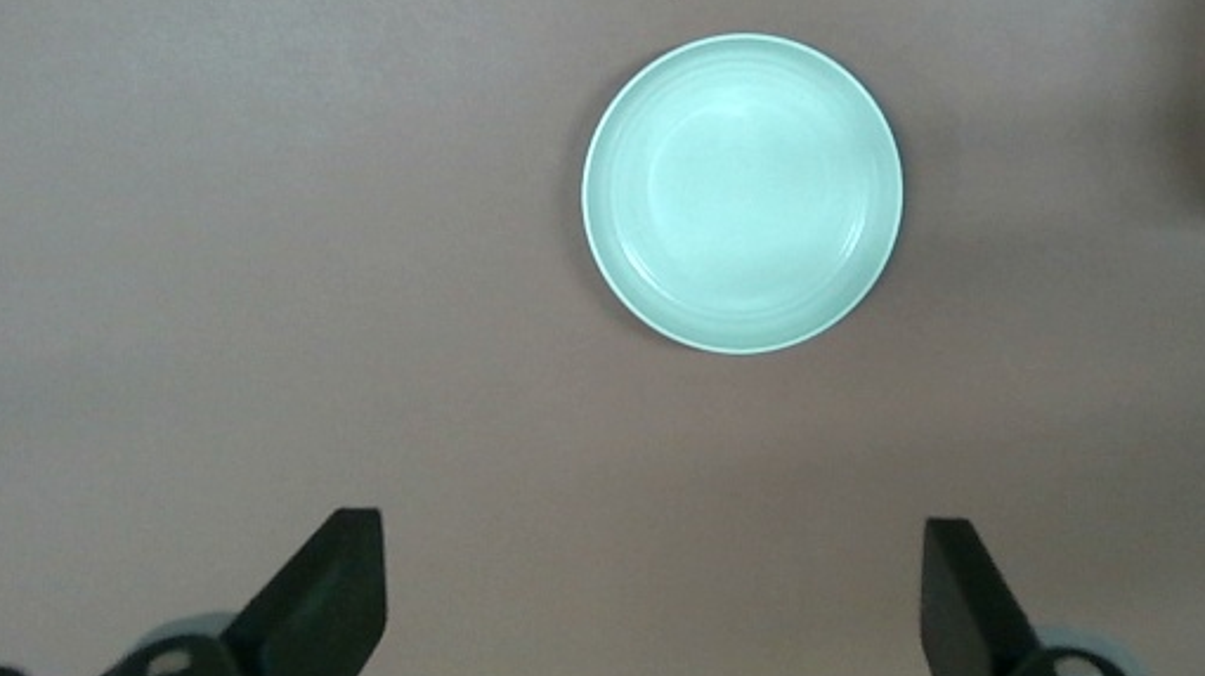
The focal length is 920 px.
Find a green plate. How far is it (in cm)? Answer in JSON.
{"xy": [743, 183], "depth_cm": 54.7}
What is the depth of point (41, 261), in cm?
55.1
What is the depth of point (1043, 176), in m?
0.548
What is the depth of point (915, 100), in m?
0.542
